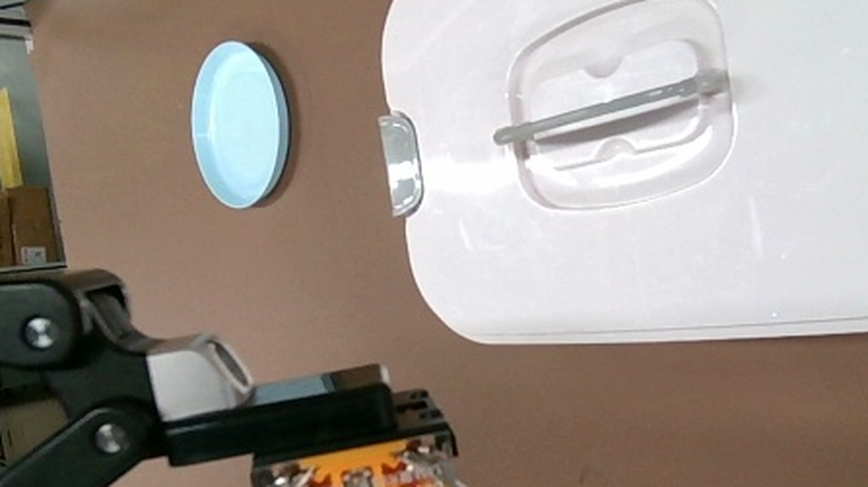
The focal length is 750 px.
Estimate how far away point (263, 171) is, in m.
0.84
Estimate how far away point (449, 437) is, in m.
0.14
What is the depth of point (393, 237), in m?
0.73
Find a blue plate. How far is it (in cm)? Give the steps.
Pixel: (241, 129)
Edges: (240, 43), (240, 206)
Apparent size = 206 − 43 = 163 px
Actual size ≈ 18.2 cm
Distance from the camera = focal length × actual size / apparent size = 750 × 18.2 / 163 = 83.7 cm
